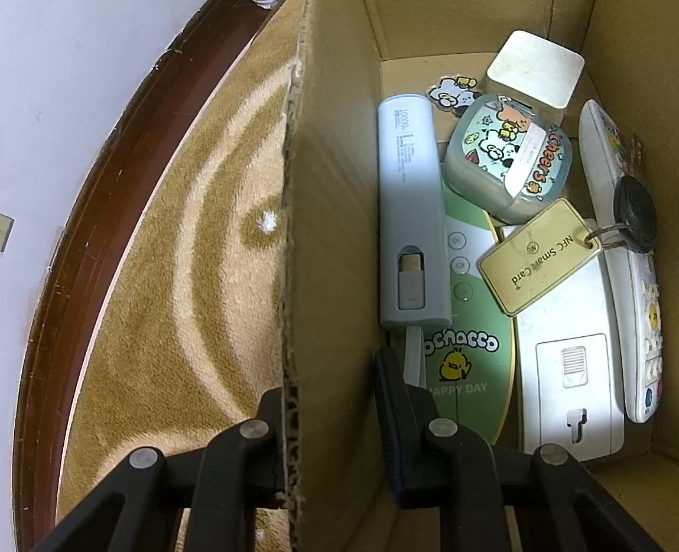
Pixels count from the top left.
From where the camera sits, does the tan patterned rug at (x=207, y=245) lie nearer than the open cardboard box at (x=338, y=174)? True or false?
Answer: false
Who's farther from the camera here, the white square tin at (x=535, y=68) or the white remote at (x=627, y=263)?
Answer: the white square tin
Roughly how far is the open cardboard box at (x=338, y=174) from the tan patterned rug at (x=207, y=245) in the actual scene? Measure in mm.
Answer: ~134 mm
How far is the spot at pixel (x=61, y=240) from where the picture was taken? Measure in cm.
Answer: ~74.6 cm
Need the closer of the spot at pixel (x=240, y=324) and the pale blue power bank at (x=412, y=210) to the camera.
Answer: the pale blue power bank at (x=412, y=210)
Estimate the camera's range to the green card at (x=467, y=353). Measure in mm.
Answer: ~143 mm
